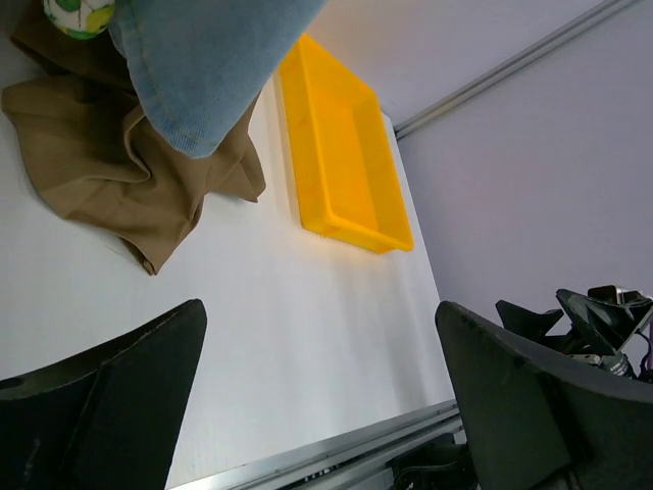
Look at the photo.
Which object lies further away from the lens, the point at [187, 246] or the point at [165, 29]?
I think the point at [187, 246].

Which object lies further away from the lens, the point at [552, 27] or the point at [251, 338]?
I think the point at [552, 27].

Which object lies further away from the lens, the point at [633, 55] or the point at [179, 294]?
I think the point at [633, 55].

